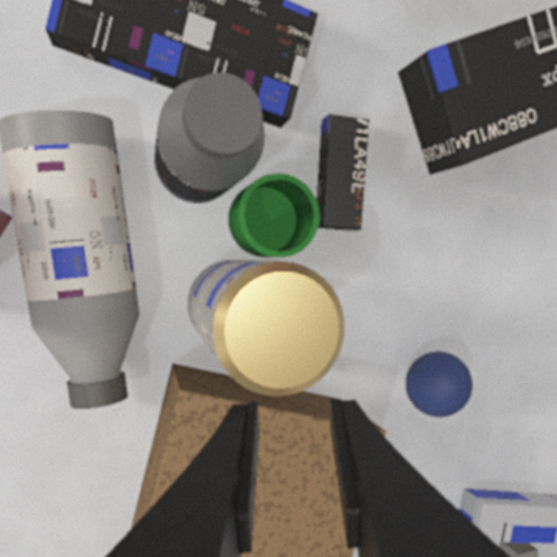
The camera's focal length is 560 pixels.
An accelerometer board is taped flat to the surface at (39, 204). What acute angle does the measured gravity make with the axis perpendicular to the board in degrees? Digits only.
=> 24
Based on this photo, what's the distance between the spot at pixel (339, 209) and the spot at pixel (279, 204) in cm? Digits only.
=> 3.7
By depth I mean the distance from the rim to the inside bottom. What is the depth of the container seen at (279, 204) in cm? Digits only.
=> 3.7
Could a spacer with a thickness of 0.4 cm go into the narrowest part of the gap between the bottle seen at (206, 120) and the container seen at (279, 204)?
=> yes
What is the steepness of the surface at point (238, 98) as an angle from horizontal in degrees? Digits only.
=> 0
